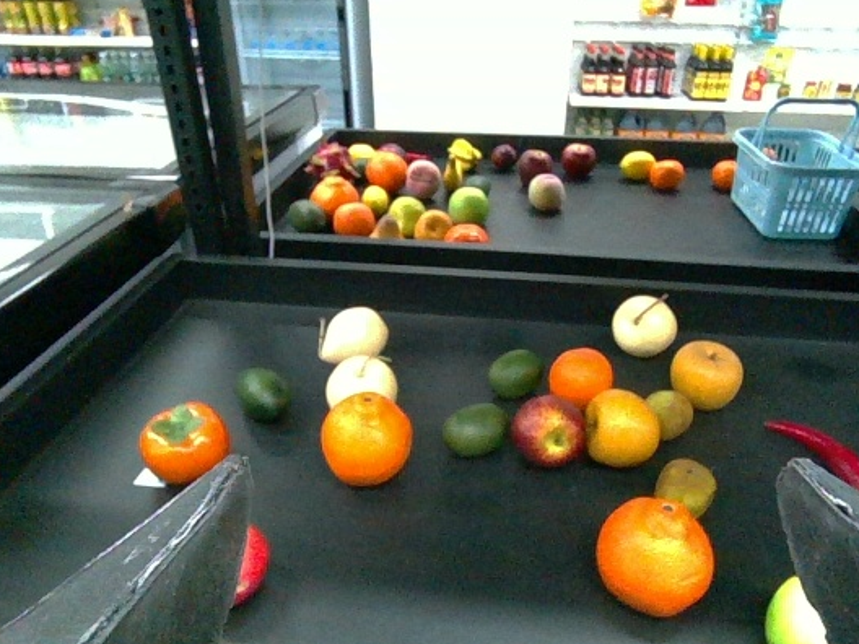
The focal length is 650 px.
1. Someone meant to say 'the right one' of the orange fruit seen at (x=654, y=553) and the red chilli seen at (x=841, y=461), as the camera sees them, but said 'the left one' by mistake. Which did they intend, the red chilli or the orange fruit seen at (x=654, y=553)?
The red chilli
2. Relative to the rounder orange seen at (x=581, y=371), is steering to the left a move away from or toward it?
Away from
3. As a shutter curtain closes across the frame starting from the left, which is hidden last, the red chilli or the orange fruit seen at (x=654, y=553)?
The red chilli
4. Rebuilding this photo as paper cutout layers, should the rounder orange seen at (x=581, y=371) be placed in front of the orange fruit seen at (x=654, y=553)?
No
